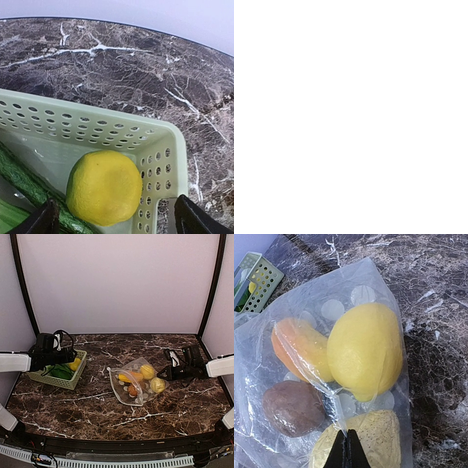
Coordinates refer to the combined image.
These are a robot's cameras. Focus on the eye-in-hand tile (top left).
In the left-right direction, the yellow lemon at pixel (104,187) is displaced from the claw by 1.0 cm to the left.
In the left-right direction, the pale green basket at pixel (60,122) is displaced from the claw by 5.1 cm to the left.
